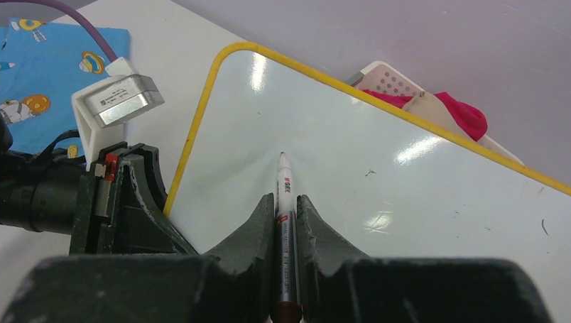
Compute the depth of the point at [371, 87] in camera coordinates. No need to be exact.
22 inches
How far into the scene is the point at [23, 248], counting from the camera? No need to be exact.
13 inches
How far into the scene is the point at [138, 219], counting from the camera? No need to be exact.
9 inches
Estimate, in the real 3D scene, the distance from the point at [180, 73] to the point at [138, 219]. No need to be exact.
14 inches
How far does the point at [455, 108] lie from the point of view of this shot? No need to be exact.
19 inches
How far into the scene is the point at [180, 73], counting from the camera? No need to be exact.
21 inches
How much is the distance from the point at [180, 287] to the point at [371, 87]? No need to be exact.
23 inches
